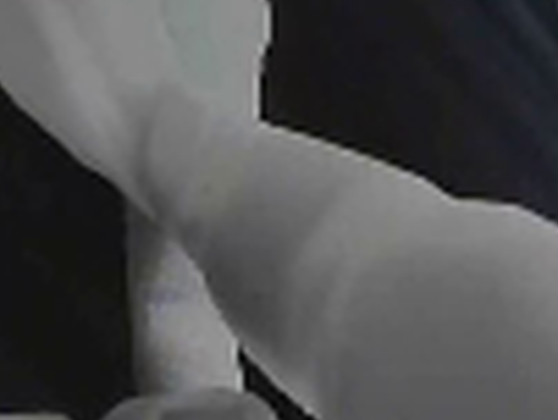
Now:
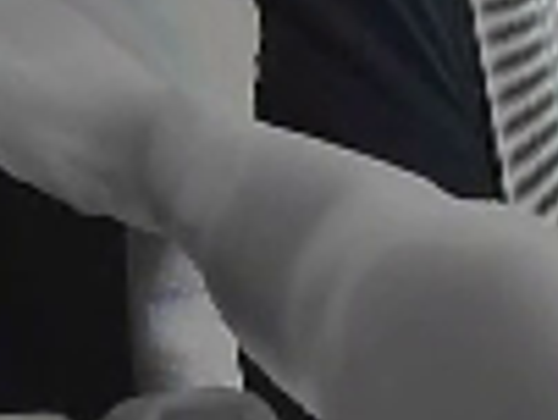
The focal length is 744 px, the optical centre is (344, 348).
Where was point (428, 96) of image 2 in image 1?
out of view
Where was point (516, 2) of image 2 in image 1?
out of view
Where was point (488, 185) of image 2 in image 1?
out of view
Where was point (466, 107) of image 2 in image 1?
out of view
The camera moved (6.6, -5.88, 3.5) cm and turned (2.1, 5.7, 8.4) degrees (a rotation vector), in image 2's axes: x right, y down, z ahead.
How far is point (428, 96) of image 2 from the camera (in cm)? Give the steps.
In image 1: out of view, so can't triangulate
Estimated depth ~ 146.1 cm
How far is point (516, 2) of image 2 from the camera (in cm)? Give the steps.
In image 1: out of view, so can't triangulate
Estimated depth ~ 163.8 cm
